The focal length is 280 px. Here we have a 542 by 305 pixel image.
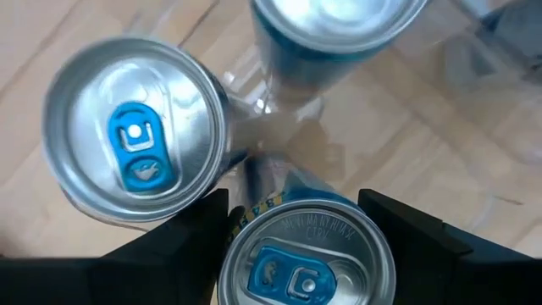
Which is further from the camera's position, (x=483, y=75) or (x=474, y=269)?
(x=483, y=75)

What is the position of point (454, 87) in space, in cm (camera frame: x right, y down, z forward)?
(14.1, -5.3, 21.2)

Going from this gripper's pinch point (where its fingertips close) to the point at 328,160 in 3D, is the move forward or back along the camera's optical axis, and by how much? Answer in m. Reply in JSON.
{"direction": "forward", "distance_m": 0.108}

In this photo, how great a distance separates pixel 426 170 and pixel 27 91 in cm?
31.9

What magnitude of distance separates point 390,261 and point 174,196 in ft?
0.219

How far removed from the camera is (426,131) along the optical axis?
8.47 inches

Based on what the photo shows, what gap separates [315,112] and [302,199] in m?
0.146

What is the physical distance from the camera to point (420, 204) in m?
0.221

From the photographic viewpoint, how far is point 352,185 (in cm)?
21.9

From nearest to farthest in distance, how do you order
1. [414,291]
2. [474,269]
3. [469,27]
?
[474,269] < [414,291] < [469,27]

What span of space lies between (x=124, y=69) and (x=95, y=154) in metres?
0.028

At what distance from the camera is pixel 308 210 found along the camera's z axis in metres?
0.078

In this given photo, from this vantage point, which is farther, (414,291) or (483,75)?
(483,75)

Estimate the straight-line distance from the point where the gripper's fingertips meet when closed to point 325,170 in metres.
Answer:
0.113

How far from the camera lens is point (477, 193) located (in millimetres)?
221

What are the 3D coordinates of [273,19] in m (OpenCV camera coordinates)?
(0.000, -0.036, 0.072)

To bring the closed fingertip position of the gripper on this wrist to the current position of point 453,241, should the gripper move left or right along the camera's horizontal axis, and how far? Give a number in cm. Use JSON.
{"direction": "right", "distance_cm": 3.3}

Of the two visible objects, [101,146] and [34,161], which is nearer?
[101,146]

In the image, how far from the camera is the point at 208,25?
206 mm

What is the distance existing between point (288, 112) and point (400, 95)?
88 mm

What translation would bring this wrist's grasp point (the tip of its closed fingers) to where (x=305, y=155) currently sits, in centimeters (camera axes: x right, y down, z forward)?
(1.5, -1.9, 10.7)

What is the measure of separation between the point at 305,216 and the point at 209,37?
6.97 inches

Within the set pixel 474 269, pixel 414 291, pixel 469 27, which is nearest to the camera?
pixel 474 269

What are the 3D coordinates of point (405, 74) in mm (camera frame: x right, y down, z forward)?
(102, -63, 210)

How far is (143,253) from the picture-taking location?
60 millimetres

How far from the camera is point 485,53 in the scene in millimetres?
209

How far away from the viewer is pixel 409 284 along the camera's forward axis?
7.7 cm
